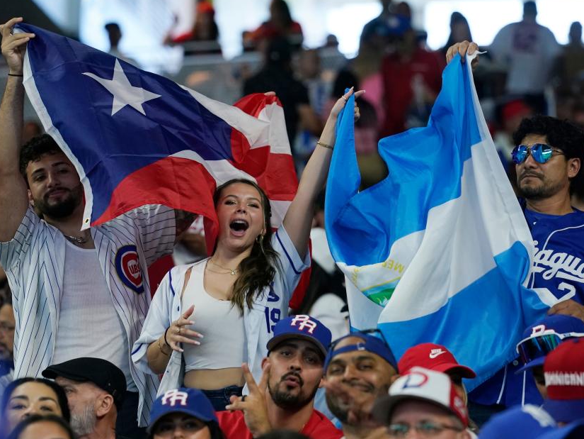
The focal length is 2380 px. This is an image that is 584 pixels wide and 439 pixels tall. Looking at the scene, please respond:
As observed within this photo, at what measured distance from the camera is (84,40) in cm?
4226

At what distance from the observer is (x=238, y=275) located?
1244 centimetres

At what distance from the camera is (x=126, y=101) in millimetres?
13424

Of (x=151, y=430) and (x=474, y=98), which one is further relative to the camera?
(x=474, y=98)

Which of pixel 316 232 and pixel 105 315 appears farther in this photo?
pixel 316 232

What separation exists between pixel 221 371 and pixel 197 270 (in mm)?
684

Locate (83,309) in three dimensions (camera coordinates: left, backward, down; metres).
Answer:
(1.11, -12.65, 0.48)

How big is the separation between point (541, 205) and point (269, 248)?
1489 millimetres

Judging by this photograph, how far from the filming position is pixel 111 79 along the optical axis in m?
13.5

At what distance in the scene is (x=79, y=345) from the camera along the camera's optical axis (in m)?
12.6

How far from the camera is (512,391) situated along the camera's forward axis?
12.1 metres

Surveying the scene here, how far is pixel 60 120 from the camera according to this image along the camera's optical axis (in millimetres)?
12847

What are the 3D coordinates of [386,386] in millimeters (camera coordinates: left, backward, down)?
(-409, -10359, 723)

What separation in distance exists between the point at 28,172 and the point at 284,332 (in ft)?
7.08

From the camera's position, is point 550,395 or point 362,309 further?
point 362,309

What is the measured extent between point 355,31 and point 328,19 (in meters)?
1.17

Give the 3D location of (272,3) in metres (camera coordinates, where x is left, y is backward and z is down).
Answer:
(0.23, -27.66, -2.51)

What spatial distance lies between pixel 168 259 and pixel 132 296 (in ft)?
3.91

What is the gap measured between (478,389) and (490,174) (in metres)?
1.22

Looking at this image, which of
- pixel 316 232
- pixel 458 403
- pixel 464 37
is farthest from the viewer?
pixel 464 37

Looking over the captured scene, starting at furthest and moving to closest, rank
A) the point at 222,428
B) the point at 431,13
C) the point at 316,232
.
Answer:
the point at 431,13 > the point at 316,232 > the point at 222,428

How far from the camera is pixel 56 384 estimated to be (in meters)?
11.6

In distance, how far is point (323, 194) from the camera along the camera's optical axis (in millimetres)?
16937
